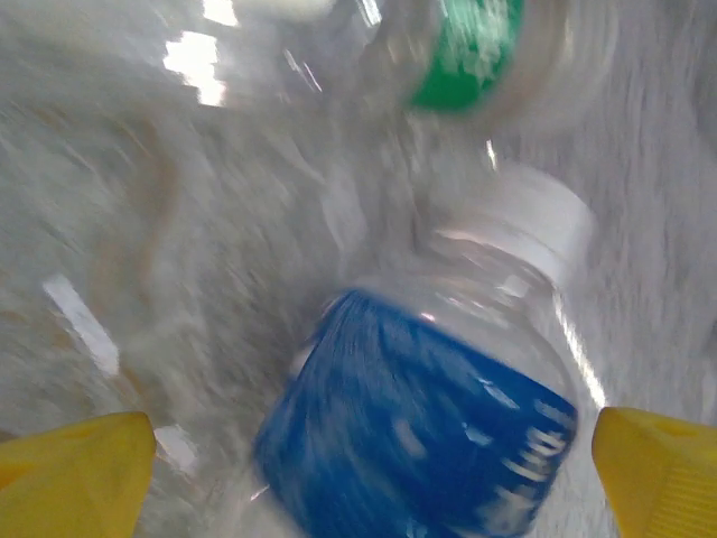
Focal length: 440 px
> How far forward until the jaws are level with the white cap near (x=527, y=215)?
7.1 centimetres in the pointing direction.
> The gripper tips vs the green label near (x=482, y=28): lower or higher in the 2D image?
In the 2D image, the gripper tips appear lower than the green label near (x=482, y=28).
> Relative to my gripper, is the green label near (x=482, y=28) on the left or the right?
I'm going with right.
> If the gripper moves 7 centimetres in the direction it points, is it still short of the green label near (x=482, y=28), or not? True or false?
False.
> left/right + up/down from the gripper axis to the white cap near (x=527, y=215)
The gripper should go 5.2 centimetres to the right and 2.5 centimetres up.
